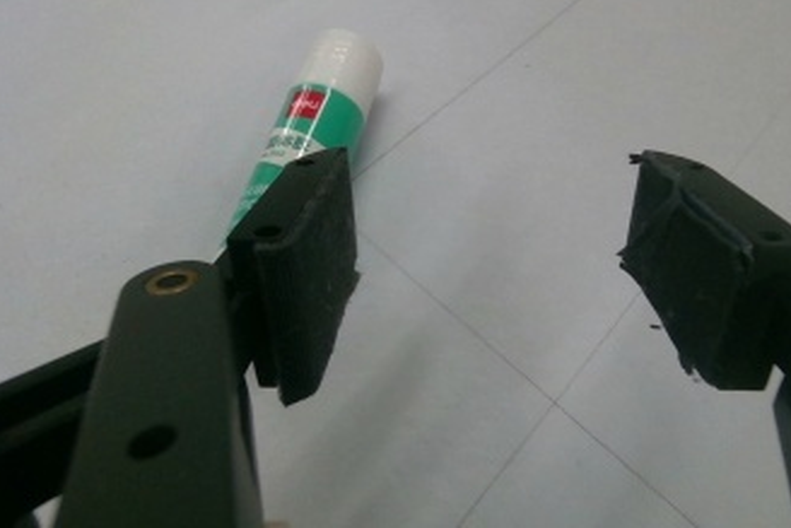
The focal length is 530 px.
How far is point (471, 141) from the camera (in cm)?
18.3
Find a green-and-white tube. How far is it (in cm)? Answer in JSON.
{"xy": [321, 121], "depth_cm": 15.3}
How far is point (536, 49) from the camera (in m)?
0.206
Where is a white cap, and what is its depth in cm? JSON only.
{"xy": [343, 66], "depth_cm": 16.4}
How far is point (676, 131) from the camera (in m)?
0.190
